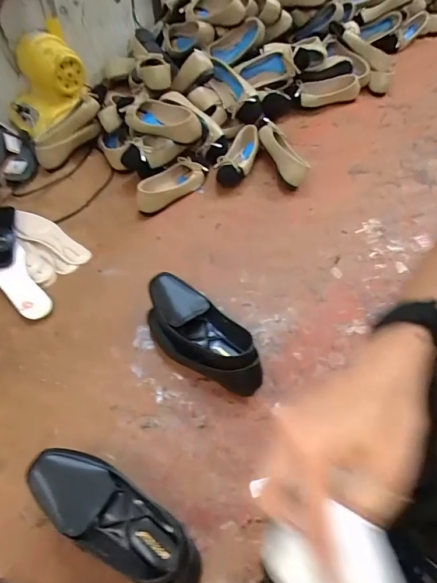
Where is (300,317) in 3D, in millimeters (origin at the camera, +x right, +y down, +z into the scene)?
(153, 48, 729)

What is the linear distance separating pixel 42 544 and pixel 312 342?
0.50m

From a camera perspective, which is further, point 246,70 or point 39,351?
point 246,70

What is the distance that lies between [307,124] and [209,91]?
291 millimetres

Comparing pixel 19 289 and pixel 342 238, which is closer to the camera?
pixel 19 289

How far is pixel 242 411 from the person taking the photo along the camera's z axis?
61.8 cm

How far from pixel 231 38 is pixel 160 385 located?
101.6 centimetres

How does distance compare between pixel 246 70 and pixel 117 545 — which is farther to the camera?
pixel 246 70

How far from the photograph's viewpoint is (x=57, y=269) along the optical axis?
786 mm

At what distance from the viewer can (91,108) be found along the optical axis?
3.253 feet

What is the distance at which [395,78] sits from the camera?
119.8 centimetres

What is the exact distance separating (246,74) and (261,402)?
0.91 metres

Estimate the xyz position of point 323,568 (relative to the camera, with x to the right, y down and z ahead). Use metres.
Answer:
(0.059, 0.156, 0.221)

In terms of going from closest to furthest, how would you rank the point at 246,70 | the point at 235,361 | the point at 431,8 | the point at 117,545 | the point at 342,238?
the point at 117,545 → the point at 235,361 → the point at 342,238 → the point at 246,70 → the point at 431,8

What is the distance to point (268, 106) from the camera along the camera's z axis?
1.05m

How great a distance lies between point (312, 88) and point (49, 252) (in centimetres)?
85.0

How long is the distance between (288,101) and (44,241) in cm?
72.2

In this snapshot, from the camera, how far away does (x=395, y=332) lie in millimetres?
276

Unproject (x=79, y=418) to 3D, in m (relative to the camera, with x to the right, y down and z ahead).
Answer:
(-0.217, 0.198, 0.609)

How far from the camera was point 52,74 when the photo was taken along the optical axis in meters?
0.99

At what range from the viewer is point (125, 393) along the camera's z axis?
0.64 m

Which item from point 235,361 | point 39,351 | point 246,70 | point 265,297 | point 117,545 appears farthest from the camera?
point 246,70

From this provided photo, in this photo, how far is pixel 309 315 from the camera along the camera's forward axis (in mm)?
732
